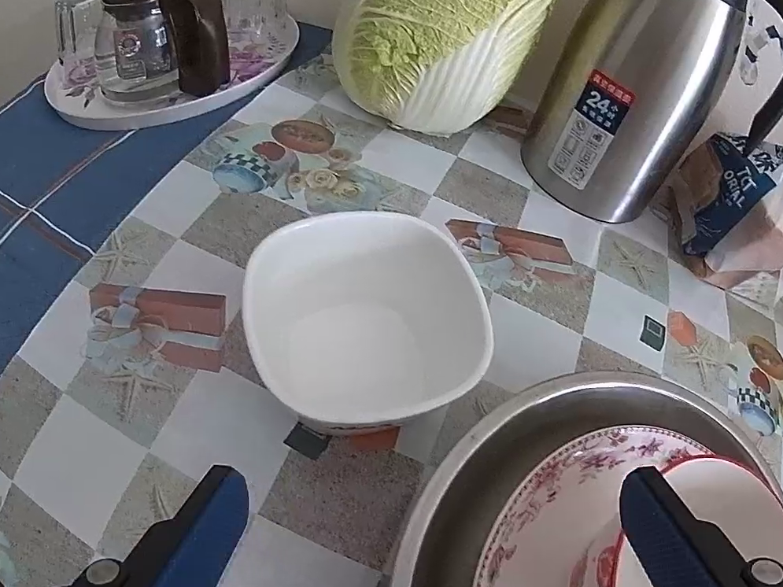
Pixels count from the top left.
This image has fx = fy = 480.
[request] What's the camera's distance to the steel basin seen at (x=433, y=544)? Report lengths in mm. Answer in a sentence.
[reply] The steel basin seen at (x=433, y=544) has a depth from the camera of 169 millimeters.
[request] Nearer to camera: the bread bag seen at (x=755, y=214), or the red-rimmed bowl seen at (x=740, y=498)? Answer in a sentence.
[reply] Between the bread bag seen at (x=755, y=214) and the red-rimmed bowl seen at (x=740, y=498), the one that comes first in depth is the red-rimmed bowl.
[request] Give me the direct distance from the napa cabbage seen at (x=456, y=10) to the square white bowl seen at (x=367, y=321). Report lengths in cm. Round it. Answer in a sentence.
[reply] In the real scene, the napa cabbage seen at (x=456, y=10) and the square white bowl seen at (x=367, y=321) are separated by 21 centimeters, point to point.
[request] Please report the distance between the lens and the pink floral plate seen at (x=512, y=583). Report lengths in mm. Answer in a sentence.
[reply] From where the picture was taken, the pink floral plate seen at (x=512, y=583) is about 183 millimeters away.
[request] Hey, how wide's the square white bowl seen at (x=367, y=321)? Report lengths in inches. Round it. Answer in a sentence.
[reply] Side to side, the width of the square white bowl seen at (x=367, y=321) is about 4 inches.
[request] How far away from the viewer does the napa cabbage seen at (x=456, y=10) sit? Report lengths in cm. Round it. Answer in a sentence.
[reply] The camera sees the napa cabbage seen at (x=456, y=10) at a depth of 26 centimeters.
